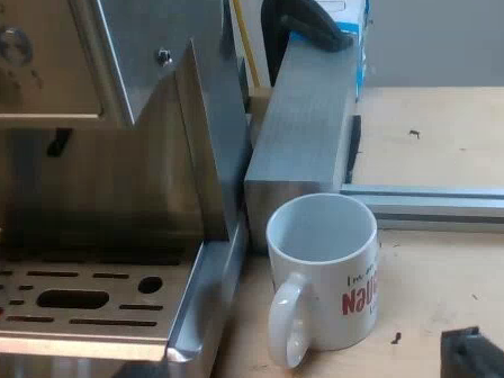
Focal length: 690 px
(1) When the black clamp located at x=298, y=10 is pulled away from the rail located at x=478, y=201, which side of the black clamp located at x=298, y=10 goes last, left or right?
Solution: right
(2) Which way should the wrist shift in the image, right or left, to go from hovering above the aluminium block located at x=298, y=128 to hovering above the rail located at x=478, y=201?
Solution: right
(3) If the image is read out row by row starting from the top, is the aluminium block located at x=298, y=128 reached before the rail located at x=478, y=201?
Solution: yes
